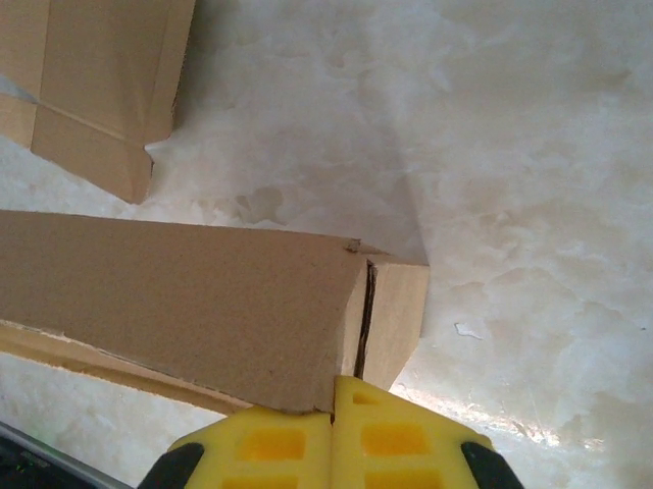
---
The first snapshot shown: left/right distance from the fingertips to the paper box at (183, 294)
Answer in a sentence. I need to move sideways to line up with the paper box at (183, 294), and the move is 3.5 cm left.
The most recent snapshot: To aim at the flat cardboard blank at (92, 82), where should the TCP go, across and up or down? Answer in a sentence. Depth aside, aligning with the flat cardboard blank at (92, 82) needs a move of 20.3 cm left and 5.3 cm up.
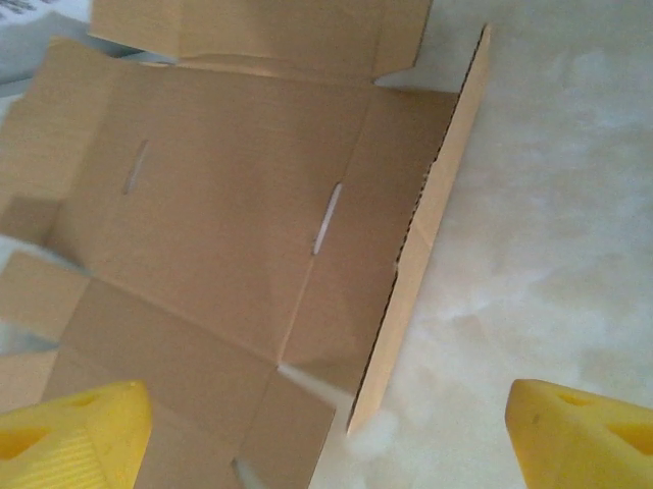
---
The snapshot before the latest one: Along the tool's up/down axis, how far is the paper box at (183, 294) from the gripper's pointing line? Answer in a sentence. The up/down offset of the paper box at (183, 294) from the tool axis, in the end effector's frame, is 2.1 cm up.
